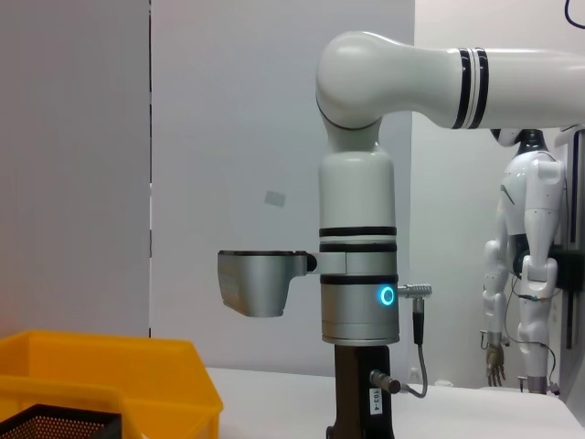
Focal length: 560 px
Input: how far is the trash can at (120, 367) from point (148, 90) in real life
Output: 47.5 cm
Input: the depth at point (148, 90)?
Output: 87.6 cm
Input: The trash can at (120, 367) or point (542, 193): which one is nearer the camera?
Output: the trash can at (120, 367)
Input: Which of point (489, 303) and point (527, 382) is at the greater distance from the camera?
Output: point (489, 303)
Input: Depth order question: does point (269, 383) come after point (69, 144) going away from the camera? Write 1 for yes and 0 for no.
Output: 1
Input: Distance from point (249, 80) to point (269, 383)?
Output: 45.5 cm
